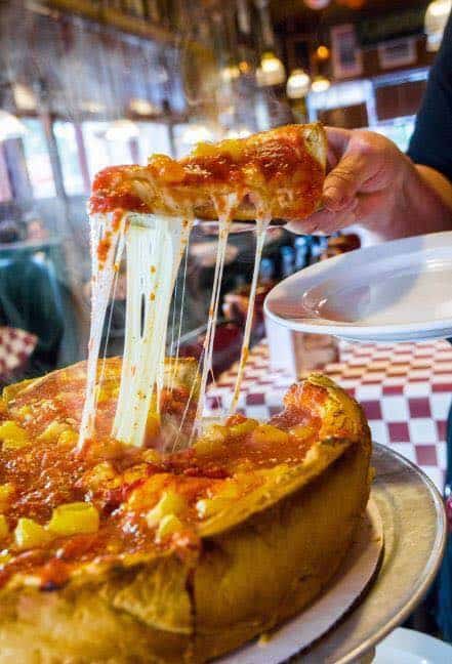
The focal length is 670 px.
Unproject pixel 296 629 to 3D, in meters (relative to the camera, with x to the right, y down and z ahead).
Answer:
(0.08, 0.32, 0.73)

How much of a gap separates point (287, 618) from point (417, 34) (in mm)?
9746

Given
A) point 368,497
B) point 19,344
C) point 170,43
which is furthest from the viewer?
point 170,43

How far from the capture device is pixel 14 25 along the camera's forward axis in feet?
21.7

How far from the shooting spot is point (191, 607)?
0.65m

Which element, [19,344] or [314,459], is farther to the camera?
[19,344]

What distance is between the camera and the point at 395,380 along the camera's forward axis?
233cm

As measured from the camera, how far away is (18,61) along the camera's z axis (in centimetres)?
701

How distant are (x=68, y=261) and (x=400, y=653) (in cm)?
607

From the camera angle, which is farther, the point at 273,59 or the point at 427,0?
the point at 427,0

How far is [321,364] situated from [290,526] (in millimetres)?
1955

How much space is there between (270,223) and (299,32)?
19.7 feet

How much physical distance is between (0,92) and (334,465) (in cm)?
736

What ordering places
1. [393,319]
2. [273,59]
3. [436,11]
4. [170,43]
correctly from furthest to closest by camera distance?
[170,43] → [436,11] → [273,59] → [393,319]

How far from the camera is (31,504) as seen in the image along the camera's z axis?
2.82 feet

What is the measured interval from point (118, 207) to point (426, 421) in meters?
1.59

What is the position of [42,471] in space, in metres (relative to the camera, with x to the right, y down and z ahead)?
(-0.26, 0.20, 0.95)

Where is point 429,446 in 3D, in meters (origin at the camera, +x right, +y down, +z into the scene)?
(0.69, 0.38, 2.25)

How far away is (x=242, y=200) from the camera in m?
1.08

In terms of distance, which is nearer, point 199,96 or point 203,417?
point 203,417

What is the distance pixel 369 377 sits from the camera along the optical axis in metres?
2.40

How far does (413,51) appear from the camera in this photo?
9203 mm

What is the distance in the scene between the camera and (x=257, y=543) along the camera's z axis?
68 cm
